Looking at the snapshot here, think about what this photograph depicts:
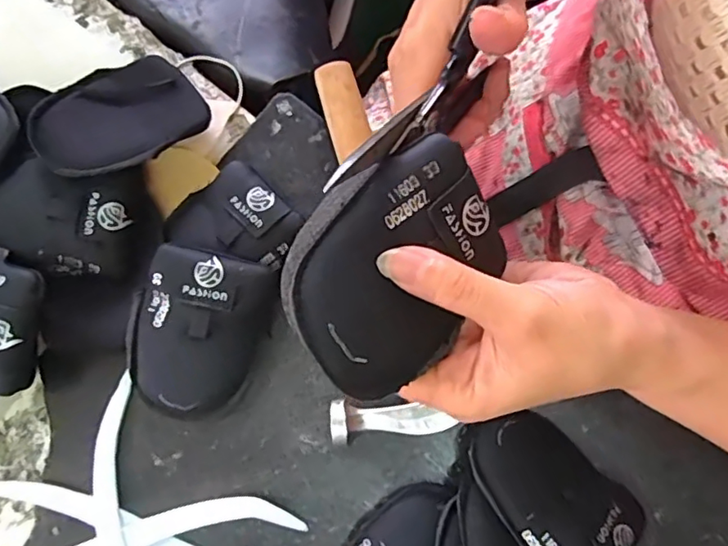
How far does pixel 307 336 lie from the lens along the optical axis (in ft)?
0.641

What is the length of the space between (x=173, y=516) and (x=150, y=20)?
340 mm

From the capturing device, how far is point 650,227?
0.328 m

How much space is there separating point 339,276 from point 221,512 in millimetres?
199

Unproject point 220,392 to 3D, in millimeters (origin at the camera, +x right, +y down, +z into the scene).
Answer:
(-84, 70, 334)

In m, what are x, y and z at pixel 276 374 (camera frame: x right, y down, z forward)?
(-0.054, 0.063, 0.353)

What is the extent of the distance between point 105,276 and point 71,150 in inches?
2.97

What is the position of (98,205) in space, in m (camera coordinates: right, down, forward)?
(-0.154, -0.039, 0.333)

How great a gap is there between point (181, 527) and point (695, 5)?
1.217ft

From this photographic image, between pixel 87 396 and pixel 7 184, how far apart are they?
0.440 ft

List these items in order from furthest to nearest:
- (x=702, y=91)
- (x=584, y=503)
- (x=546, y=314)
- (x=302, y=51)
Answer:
(x=302, y=51), (x=584, y=503), (x=702, y=91), (x=546, y=314)

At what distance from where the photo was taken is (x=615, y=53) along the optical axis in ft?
0.962

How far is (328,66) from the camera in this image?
0.372 meters

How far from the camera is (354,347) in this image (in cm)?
20.3

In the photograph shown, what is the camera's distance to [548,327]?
8.28 inches

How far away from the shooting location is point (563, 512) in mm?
295

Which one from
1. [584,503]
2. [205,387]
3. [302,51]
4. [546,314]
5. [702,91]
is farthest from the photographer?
[302,51]

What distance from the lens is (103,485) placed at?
13.09 inches

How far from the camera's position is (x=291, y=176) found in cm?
37.6

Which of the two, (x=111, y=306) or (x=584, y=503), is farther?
(x=111, y=306)

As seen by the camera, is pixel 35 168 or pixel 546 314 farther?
pixel 35 168

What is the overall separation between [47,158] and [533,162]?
314mm

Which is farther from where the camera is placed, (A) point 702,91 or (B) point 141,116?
(B) point 141,116
